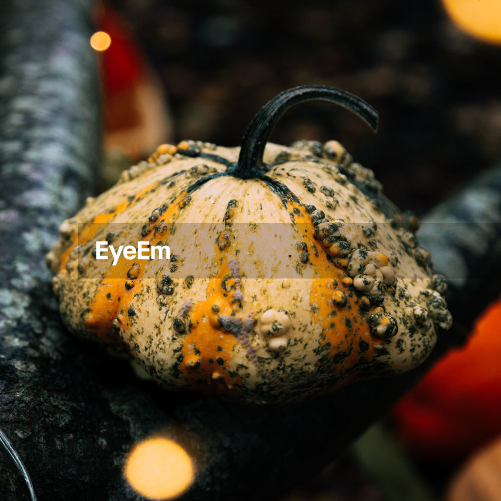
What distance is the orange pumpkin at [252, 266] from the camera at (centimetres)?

Approx. 24.2 cm.

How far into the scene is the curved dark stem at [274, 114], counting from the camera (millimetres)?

Approx. 255 mm.

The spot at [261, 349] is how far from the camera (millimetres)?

Approx. 235 mm.

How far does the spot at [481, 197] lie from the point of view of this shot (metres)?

Approx. 0.391 m.

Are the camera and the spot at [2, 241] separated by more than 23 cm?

Yes.

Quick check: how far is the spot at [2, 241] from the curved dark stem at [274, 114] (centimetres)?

Approx. 12.0 cm.

